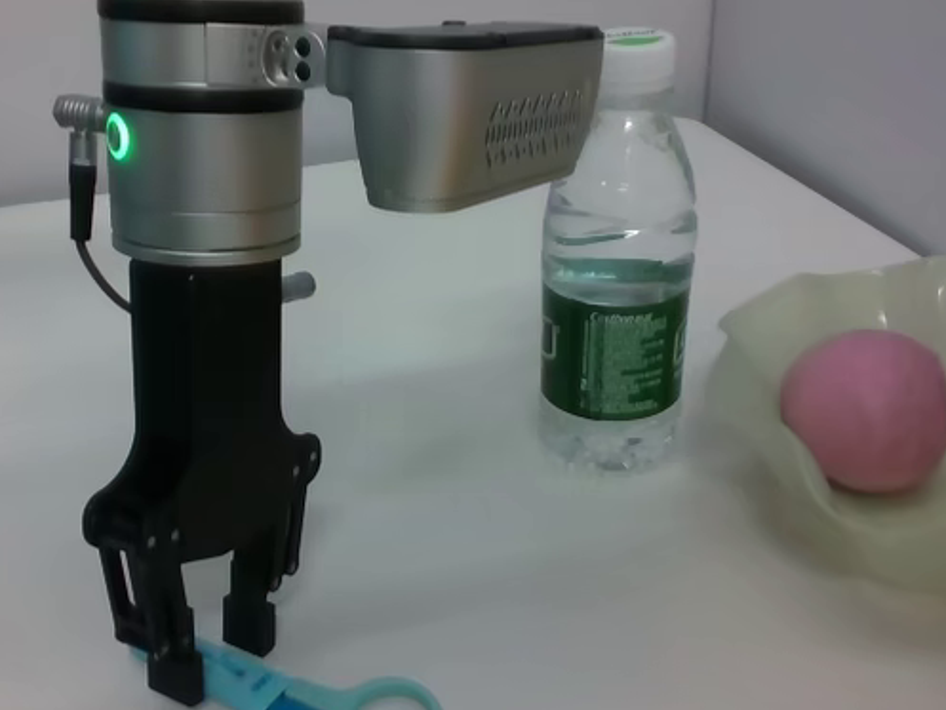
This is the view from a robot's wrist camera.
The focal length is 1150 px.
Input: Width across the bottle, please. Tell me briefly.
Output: About 5.9 cm, judging by the image.
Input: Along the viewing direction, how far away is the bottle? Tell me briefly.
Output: Looks like 45.3 cm.
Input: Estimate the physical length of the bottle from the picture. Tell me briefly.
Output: I'd say 18.1 cm.
